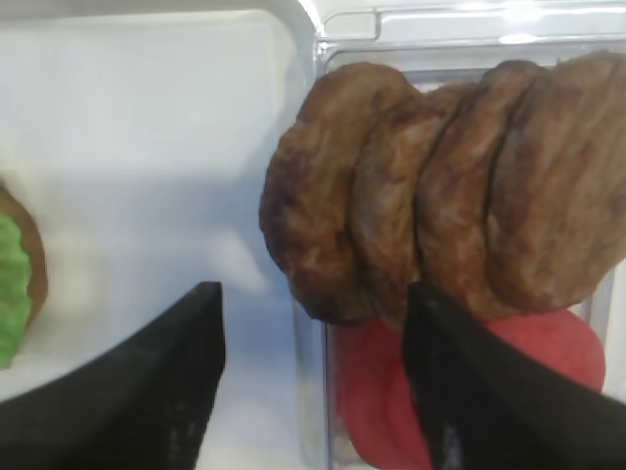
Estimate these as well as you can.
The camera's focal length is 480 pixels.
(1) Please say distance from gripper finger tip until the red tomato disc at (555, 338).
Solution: Something like 13.0 cm.
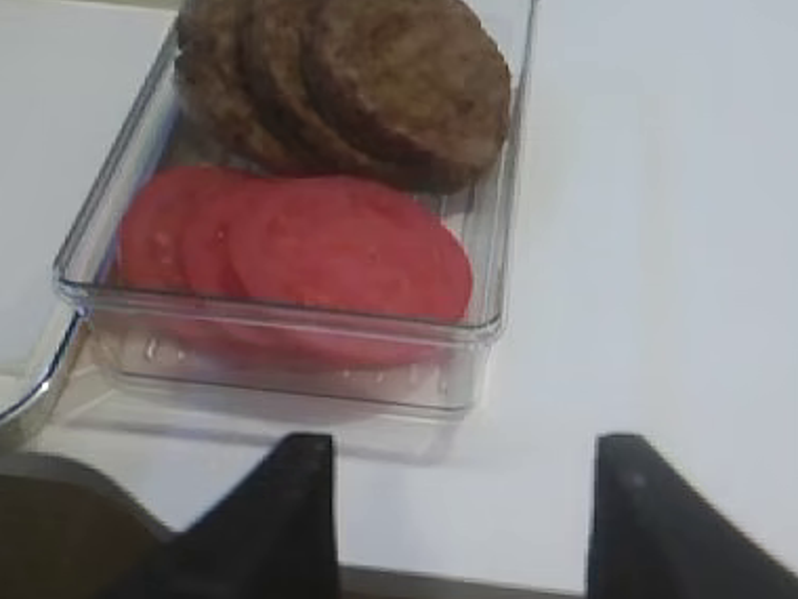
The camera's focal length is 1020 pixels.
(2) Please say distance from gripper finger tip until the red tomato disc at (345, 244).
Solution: Something like 22.4 cm.
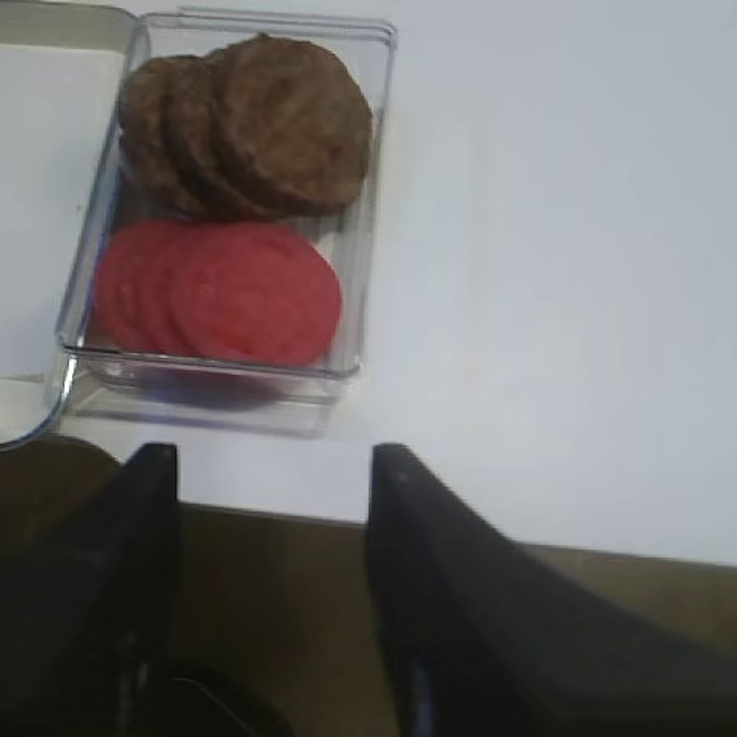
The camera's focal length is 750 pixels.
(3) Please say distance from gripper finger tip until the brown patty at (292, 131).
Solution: Something like 27.2 cm.
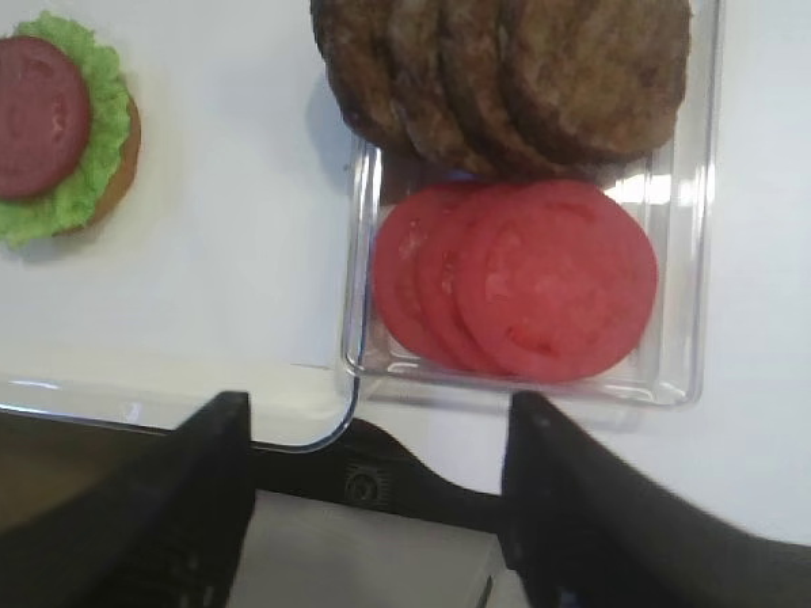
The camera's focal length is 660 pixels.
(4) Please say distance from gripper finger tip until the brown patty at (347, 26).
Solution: Something like 18.7 cm.
